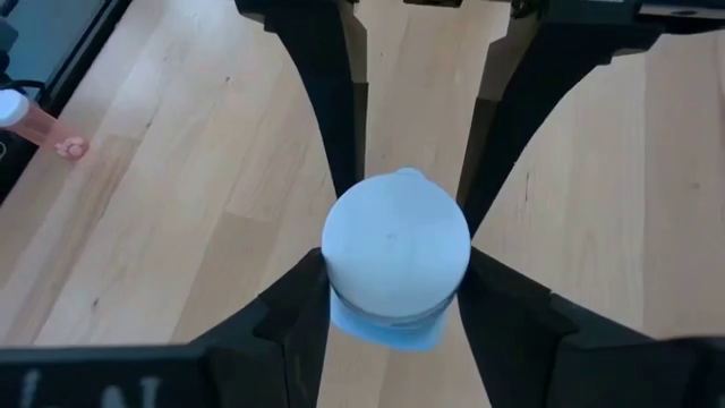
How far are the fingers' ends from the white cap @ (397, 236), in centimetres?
1.9
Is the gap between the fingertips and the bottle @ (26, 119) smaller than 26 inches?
Yes.
